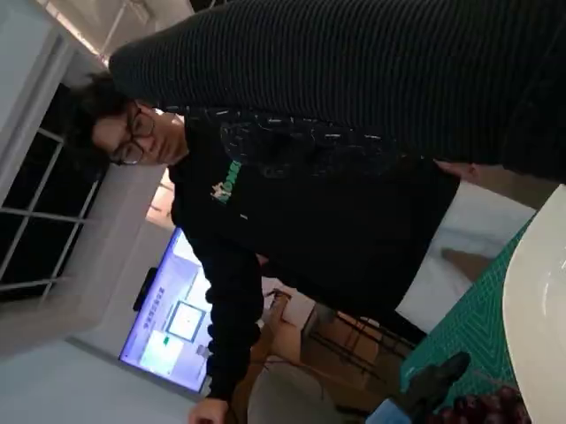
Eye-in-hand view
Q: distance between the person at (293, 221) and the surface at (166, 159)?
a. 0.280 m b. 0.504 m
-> a
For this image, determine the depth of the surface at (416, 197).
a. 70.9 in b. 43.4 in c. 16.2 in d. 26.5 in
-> d
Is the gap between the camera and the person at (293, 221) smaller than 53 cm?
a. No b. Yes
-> a
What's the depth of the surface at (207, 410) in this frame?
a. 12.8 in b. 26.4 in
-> b
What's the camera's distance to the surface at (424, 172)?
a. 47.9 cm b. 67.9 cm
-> b
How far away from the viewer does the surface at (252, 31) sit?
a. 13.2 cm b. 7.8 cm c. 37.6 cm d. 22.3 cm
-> b
